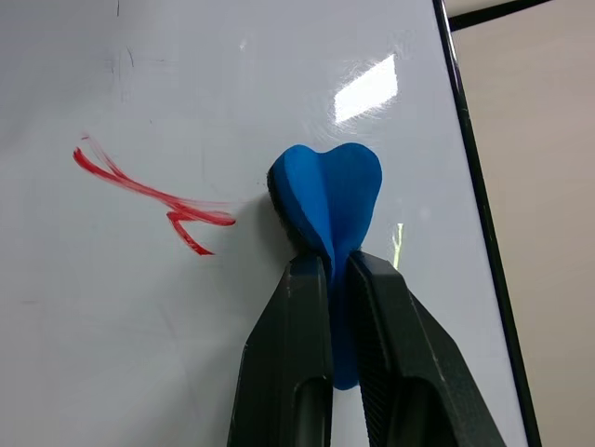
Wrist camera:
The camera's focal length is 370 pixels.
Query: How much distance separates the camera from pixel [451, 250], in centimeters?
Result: Estimated at 12.6 centimeters.
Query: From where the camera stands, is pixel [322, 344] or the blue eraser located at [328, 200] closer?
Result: It looks like pixel [322, 344] is nearer.
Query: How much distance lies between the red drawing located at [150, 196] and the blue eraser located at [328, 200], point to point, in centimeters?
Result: Around 5.7 centimeters.
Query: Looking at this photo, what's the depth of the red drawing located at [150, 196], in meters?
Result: That's 0.117 meters.
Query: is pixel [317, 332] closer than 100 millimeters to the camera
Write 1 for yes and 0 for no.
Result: 1
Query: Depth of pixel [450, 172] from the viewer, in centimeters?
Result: 13.5 centimeters, roughly.
